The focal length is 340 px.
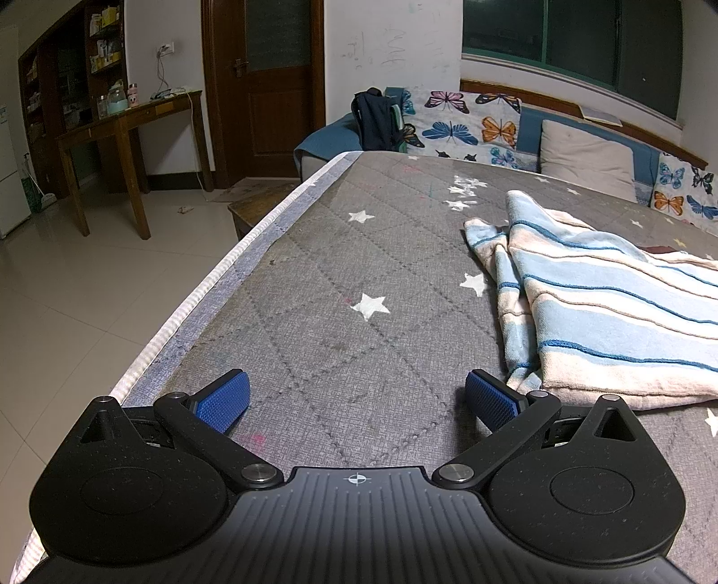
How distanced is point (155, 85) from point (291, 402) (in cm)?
265.2

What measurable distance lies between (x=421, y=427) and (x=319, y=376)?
0.182 ft

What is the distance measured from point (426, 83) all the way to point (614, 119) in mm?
1248

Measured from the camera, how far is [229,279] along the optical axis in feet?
0.742

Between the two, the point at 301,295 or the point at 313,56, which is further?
the point at 313,56

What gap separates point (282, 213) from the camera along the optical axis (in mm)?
313

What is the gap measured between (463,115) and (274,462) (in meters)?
1.656

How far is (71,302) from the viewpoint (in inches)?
47.24

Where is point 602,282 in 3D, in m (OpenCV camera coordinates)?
(0.169, -0.009, 0.189)

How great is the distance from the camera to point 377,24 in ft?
4.561

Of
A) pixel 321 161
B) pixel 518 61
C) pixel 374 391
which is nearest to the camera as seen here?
pixel 374 391

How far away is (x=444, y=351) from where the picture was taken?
174 mm

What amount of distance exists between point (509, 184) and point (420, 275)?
271 millimetres

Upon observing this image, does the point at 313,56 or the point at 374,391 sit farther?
the point at 313,56

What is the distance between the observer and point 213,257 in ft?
4.861

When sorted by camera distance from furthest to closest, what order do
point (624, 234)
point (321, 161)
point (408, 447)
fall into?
point (321, 161)
point (624, 234)
point (408, 447)

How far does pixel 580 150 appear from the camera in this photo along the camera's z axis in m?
1.319

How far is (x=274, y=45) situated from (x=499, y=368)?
7.841ft

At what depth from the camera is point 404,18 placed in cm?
134.0

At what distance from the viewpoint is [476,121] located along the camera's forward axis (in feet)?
4.542

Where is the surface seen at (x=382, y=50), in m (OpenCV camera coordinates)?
(0.125, -1.348, 1.486)

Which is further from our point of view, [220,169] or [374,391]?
[220,169]

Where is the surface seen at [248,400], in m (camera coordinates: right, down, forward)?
(-0.049, 0.046, 0.138)
